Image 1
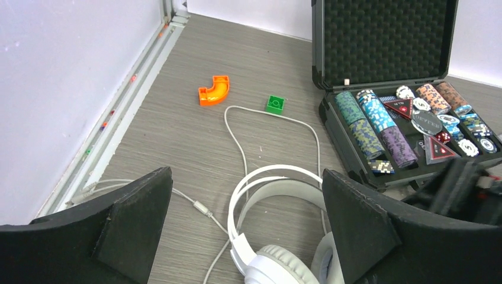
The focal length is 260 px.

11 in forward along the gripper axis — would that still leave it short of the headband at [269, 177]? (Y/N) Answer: N.
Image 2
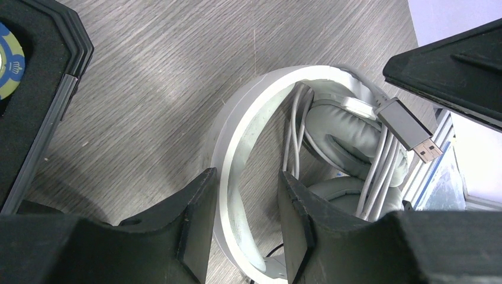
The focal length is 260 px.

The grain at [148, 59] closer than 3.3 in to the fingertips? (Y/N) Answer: N.
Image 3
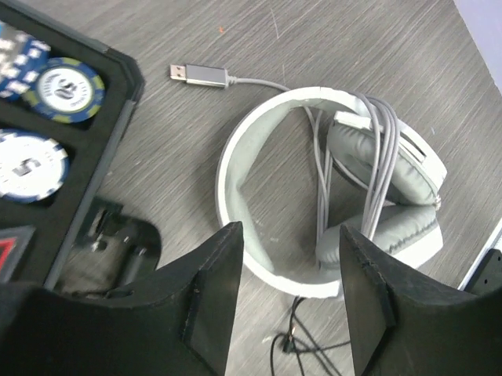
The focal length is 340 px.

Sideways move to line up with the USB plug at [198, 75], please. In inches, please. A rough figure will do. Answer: Left 3 in.
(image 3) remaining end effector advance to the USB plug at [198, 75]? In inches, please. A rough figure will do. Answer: Approximately 7 in.
